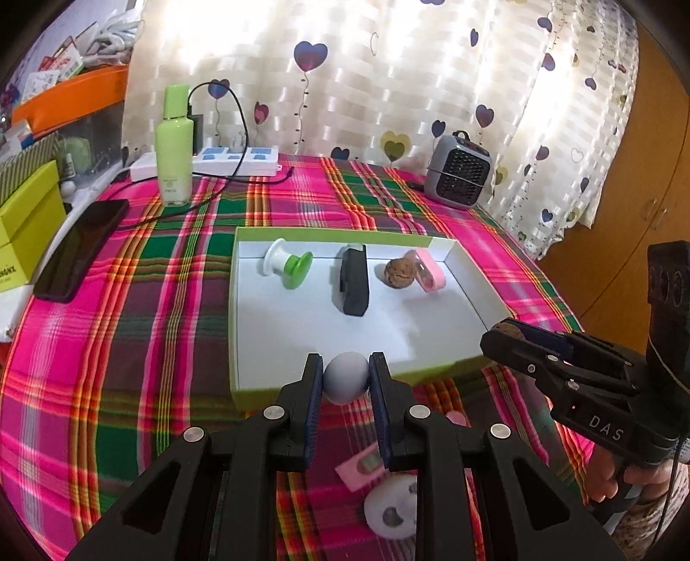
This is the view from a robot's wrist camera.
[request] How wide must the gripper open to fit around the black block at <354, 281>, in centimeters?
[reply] 2.4
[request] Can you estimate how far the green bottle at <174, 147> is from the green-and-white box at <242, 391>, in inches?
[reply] 10.7
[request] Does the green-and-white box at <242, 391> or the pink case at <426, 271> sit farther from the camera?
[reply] pink case
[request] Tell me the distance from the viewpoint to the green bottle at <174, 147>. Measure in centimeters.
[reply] 21.9
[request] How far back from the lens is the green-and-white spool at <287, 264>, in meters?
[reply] 0.209
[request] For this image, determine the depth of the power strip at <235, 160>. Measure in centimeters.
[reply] 33.8
